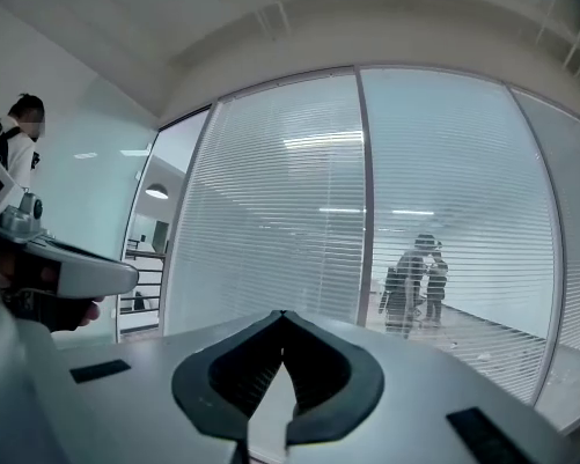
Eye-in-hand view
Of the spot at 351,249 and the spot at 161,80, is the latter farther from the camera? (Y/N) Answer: Y
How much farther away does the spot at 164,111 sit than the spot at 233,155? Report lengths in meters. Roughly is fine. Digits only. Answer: 0.52
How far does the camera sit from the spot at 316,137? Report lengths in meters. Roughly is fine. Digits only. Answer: 0.78
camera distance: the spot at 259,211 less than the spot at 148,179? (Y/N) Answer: Y
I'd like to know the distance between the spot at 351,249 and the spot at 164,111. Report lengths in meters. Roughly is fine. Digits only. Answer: 2.33
